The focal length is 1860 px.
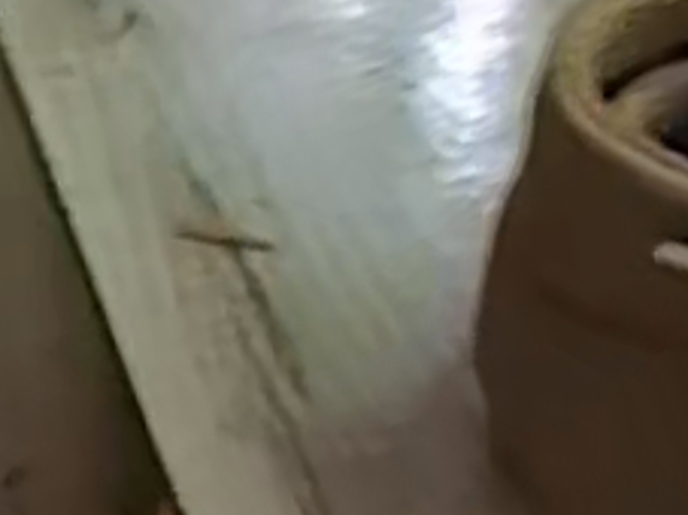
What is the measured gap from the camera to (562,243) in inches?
13.74

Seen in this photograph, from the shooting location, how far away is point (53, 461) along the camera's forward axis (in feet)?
3.731

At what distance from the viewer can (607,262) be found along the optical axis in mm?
330

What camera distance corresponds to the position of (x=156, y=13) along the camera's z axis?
570mm

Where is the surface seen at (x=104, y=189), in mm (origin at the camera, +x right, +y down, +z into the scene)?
(-67, -19, 516)

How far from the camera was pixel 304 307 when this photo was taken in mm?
477

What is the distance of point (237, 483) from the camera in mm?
438

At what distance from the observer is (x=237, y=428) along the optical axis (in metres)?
0.448

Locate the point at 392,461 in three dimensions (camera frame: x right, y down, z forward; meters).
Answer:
(0.011, 0.047, 0.431)

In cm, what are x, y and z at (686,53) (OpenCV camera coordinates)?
(6.8, -4.1, 37.2)

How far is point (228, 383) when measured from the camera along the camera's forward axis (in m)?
0.458

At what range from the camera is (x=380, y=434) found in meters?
0.434
